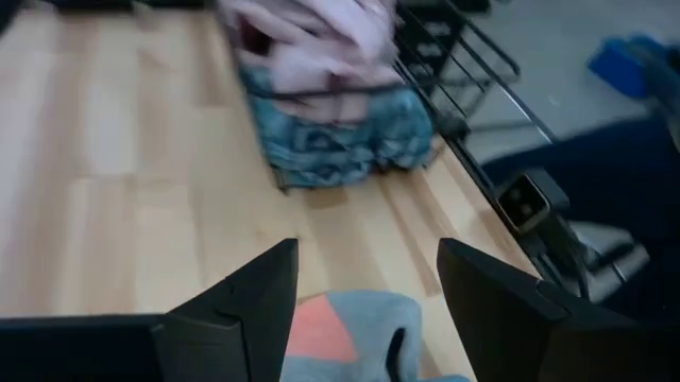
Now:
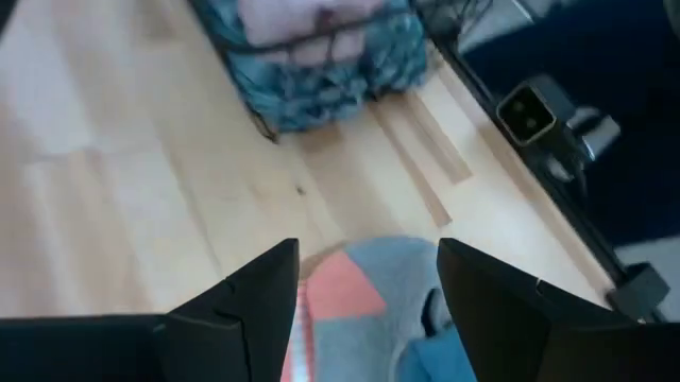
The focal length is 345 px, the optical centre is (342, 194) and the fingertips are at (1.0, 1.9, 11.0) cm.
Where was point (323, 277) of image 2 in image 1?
[302, 318]
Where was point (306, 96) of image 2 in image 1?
[314, 152]
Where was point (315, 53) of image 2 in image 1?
[321, 109]
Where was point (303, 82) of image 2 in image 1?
[313, 140]
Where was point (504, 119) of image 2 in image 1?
[502, 206]
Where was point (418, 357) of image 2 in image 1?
out of view
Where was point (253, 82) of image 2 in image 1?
[272, 133]
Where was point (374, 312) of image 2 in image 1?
[344, 359]
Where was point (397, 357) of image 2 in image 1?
out of view
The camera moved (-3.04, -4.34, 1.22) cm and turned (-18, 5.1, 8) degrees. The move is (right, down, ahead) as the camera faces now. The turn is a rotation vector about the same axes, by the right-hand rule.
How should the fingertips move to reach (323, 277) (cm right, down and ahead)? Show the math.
In image 1: (302, 318)
Lens distortion: small
Without the rotation = (302, 318) rotated by (18, -5.1, -8) degrees = (283, 212)
Disparity in y = 212 - 277 = -65 px
Pixels from centre = 212 - 194 = 18 px
Depth = (focal length * move down - pixels from centre * move ahead) / disparity = (345 * (-4.34) - 18 * 1.22) / (-65) = (-1497.3 - 21.96) / (-65) = -1519.26 / (-65) = 23.4 cm
Right of the camera = (x - centre x) * depth / focal length = (323 - 342) * 23.4 / 345 = -1.3 cm
Down from the camera = (y - centre y) * depth / focal length = (277 - 194) * 23.4 / 345 = 5.6 cm
Offset = (right, down, depth) - fingertips = (-1.3, 5.6, 23.4) - (1.0, 1.9, 11.0) = (-2.3, 3.7, 12.4) cm
Between the fingers? no
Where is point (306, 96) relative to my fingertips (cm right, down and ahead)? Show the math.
In image 1: (314, 152)
Lens distortion: small
Without the rotation = (314, 152) rotated by (18, -5.1, -8) degrees = (264, 40)
Disparity in y = 40 - 96 = -56 px
Pixels from centre = 40 - 194 = -154 px
Depth = (focal length * move down - pixels from centre * move ahead) / disparity = (345 * (-4.34) - (-154) * 1.22) / (-56) = (-1497.3 - (-187.88)) / (-56) = -1309.42 / (-56) = 23.4 cm
Right of the camera = (x - centre x) * depth / focal length = (306 - 342) * 23.4 / 345 = -2.4 cm
Down from the camera = (y - centre y) * depth / focal length = (96 - 194) * 23.4 / 345 = -6.6 cm
Offset = (right, down, depth) - fingertips = (-2.4, -6.6, 23.4) - (1.0, 1.9, 11.0) = (-3.4, -8.5, 12.4) cm
Between the fingers? no
